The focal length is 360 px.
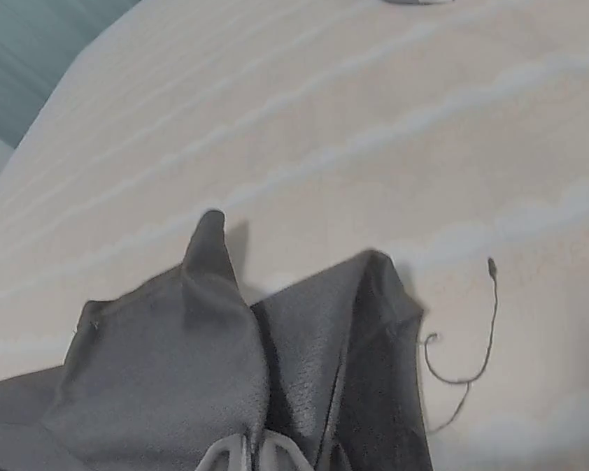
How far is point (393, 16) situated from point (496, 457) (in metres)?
0.28

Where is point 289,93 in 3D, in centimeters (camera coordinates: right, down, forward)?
(-0.2, -10.3, 25.7)

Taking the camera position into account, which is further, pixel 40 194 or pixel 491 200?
pixel 40 194

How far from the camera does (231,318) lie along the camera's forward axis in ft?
0.46

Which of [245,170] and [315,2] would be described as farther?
[315,2]

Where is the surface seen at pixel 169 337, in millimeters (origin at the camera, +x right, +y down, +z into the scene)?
(-58, 48, 160)

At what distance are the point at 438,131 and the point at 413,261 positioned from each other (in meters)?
0.07

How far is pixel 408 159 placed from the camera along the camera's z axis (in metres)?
0.18

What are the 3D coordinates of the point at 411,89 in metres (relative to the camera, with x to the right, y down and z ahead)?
(0.069, -0.083, 0.200)

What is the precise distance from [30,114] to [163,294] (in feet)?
8.10

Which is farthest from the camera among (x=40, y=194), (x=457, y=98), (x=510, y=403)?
(x=40, y=194)

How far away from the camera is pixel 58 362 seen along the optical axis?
0.23 metres

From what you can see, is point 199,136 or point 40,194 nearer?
point 199,136

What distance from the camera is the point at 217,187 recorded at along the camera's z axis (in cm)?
24.1

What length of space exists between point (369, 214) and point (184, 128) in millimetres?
215

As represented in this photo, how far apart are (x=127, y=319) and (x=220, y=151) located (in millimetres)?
140

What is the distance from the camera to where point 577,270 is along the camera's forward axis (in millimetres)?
116

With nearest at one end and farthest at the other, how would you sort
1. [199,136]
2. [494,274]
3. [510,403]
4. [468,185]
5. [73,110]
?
[510,403] < [494,274] < [468,185] < [199,136] < [73,110]

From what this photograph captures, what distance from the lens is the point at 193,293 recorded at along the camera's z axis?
155mm

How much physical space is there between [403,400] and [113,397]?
13.2 centimetres

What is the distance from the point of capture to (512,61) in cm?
17.5

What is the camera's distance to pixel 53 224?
14.80 inches

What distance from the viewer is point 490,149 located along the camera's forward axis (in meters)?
0.16
